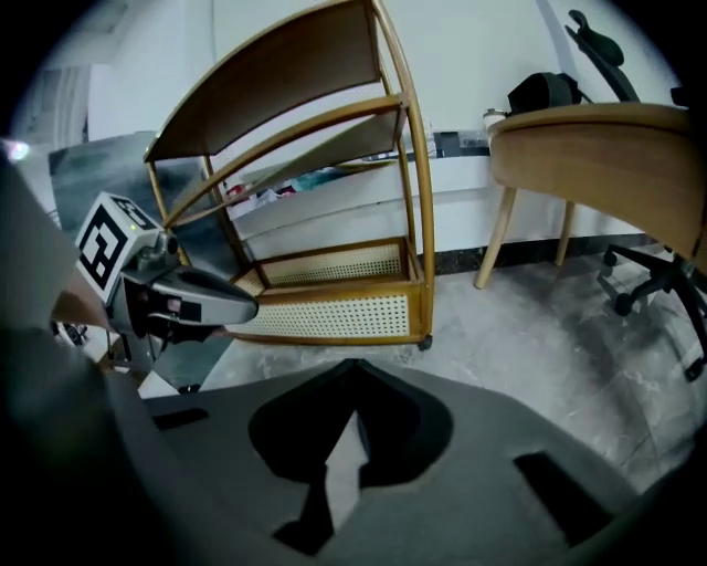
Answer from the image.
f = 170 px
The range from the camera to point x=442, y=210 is 47.3 cm.
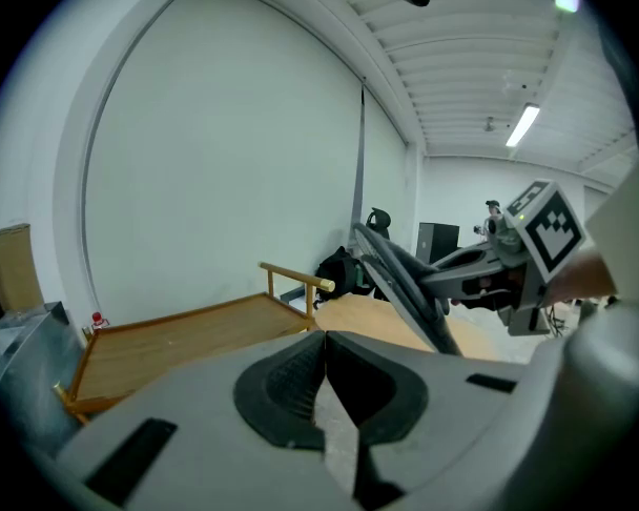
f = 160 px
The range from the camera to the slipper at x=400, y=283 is 16.9 cm.
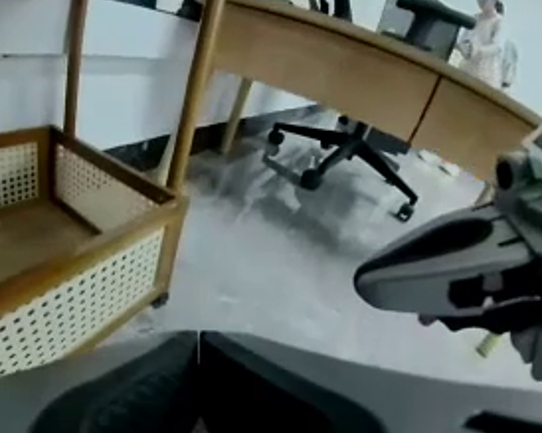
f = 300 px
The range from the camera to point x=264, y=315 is 50.3 cm.
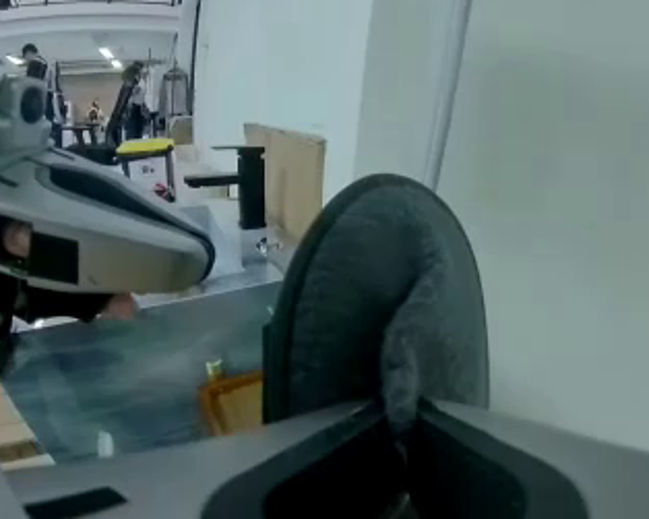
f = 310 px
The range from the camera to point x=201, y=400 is 42.4 cm.
